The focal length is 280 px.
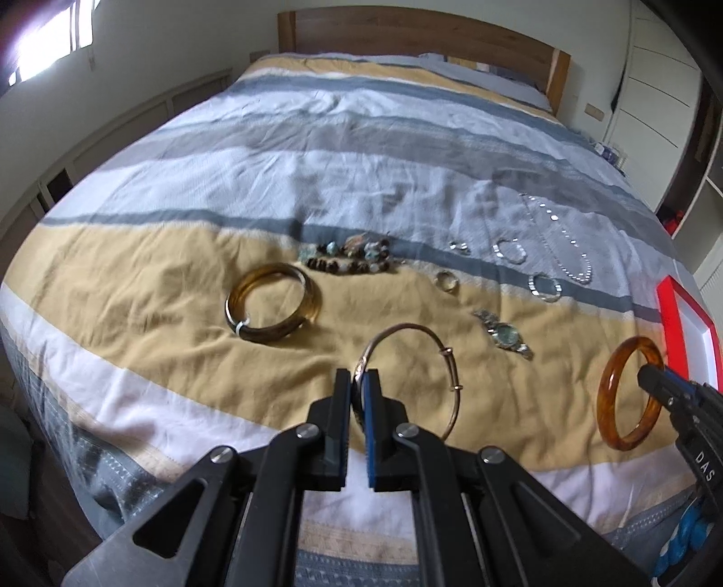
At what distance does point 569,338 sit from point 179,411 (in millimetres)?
336

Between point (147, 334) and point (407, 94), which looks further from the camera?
point (407, 94)

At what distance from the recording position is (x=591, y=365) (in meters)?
0.191

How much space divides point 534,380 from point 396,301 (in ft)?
0.443

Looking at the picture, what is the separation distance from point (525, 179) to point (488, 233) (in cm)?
20.8

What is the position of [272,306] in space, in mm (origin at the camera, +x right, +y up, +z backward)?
(-68, -2, -216)

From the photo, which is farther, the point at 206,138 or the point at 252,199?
the point at 206,138

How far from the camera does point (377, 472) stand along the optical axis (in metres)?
0.061

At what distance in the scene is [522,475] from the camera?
0.050 metres

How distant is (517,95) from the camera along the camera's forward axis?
0.971 meters

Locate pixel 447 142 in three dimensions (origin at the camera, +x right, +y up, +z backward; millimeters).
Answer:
(169, 308, -445)

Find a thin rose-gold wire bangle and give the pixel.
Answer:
[446, 355]

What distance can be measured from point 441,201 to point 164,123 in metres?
1.720

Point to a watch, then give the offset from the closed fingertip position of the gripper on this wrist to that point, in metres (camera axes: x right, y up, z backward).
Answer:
[504,333], offset (0.125, 0.009, -0.084)

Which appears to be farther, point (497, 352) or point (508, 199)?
point (508, 199)

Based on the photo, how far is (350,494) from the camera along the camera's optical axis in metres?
0.134

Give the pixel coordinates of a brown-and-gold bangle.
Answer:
[271, 303]

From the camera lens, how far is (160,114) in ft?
3.280

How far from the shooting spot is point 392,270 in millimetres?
243

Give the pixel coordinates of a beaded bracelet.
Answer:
(348, 258)

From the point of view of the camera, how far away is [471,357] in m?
0.198
